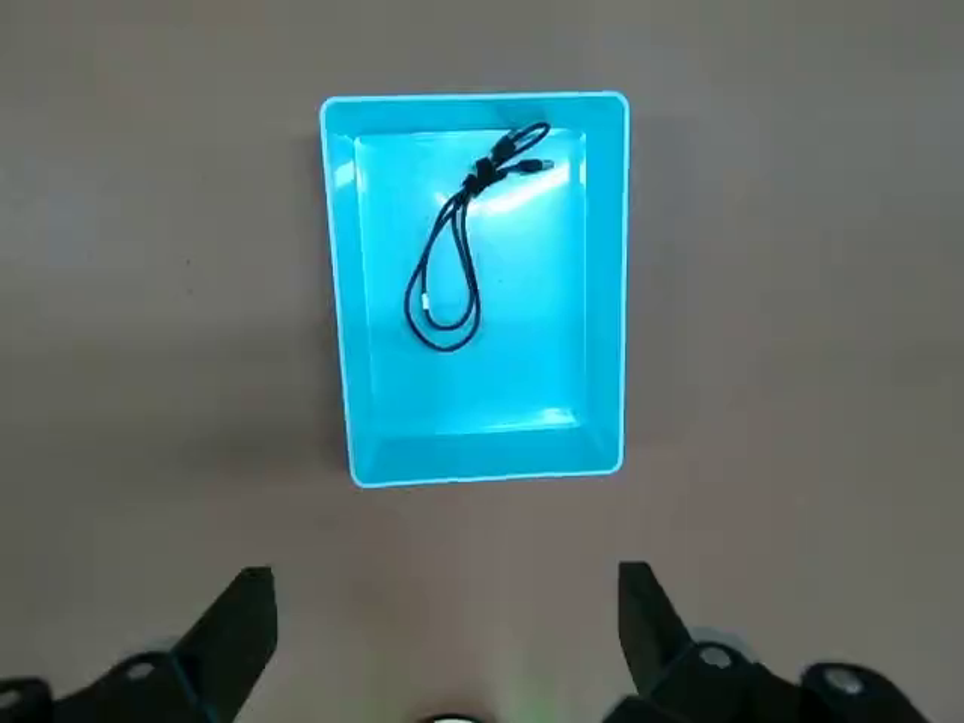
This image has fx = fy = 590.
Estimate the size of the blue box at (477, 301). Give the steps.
True size ≈ 32.4 cm
Endpoints: (474, 96), (481, 480)
Size in pixels = √((481 - 474)² + (480 - 96)²) = 384 px
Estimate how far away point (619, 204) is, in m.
0.48
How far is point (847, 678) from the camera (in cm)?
8.8
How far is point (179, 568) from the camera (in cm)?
62.2
